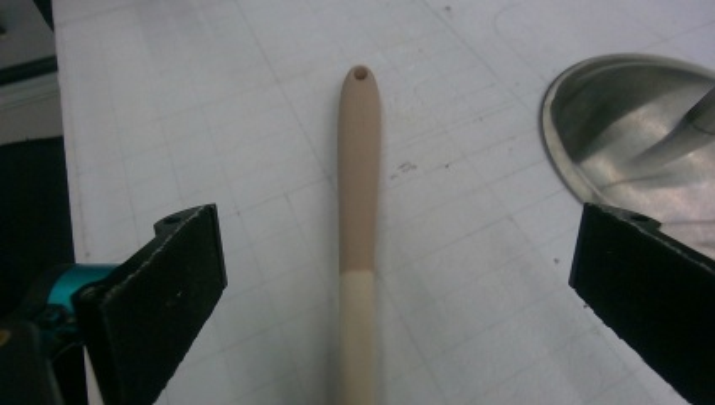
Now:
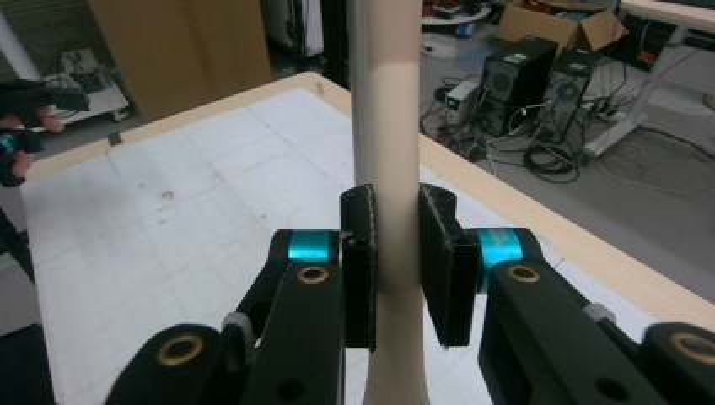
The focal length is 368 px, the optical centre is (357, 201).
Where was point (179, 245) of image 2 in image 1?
[297, 31]
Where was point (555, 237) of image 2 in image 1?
out of view
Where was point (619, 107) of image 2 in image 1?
out of view
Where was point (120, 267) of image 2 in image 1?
[194, 50]
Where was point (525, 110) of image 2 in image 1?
out of view
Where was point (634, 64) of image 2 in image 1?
out of view
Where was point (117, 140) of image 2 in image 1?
out of view
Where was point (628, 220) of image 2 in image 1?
out of view
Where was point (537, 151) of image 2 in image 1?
out of view
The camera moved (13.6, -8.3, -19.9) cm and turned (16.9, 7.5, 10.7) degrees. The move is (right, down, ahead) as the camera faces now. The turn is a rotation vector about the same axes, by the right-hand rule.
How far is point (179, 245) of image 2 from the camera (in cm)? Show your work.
Same point in image 1: (297, 31)
Lens distortion: small
Corrected for the turn = (297, 31) rotated by (-16.9, -7.5, -10.7) degrees = (234, 163)
Parallax in y = 163 − 245 = -82 px
Pixels from centre = 163 − 201 = -38 px
Depth = (focal length × move down − pixels from centre × move ahead) ÷ parallax = (368 × (-8.3) − (-38) × (-19.9)) ÷ (-82) = (-3054.4 − 756.2) ÷ (-82) = -3810.6 ÷ (-82) = 46.5 cm
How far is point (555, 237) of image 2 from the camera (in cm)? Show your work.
Same point in image 1: out of view, so can't triangulate
Depth ≈ 48.2 cm
